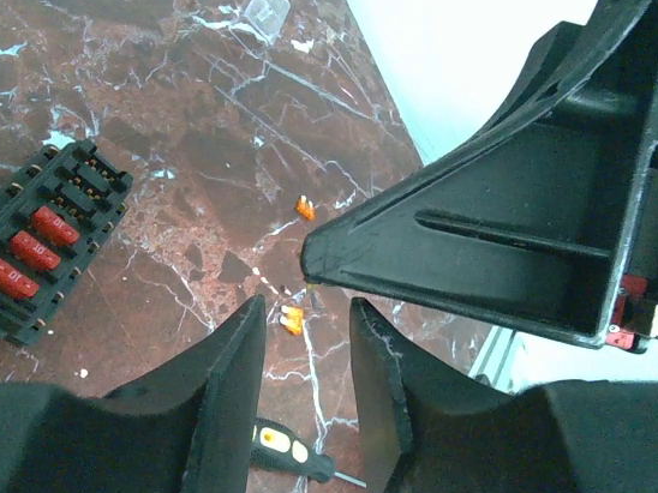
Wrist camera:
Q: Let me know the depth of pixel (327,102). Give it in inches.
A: Approx. 20.2 inches.
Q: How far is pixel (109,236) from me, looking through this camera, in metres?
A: Approx. 0.250 metres.
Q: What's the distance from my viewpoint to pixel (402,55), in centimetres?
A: Approx. 68.5 centimetres.
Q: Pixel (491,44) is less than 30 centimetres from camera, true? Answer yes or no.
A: No.
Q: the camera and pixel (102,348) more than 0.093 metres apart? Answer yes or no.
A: Yes.
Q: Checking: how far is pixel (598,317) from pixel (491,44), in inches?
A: Approx. 24.3 inches.
